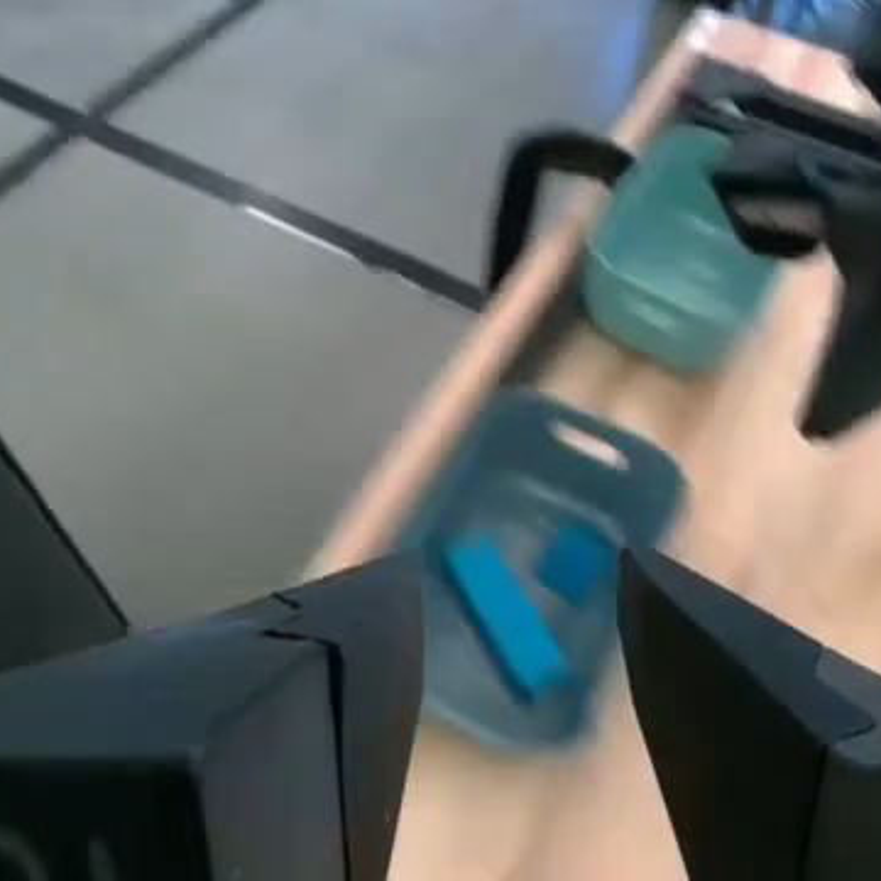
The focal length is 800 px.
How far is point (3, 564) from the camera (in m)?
0.72
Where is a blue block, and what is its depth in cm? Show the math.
Pixel: (507, 620)
Edges: (464, 543), (550, 692)
Size in pixels = sqrt((550 - 464)**2 + (692 - 543)**2) = 172 px
True size ~ 7.7 cm
Depth = focal length * true size / size in pixels = 800 * 7.7 / 172 = 35.8 cm
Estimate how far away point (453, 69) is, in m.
2.11
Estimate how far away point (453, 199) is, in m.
1.81
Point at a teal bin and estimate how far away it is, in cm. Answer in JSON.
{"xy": [649, 245], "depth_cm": 52.0}
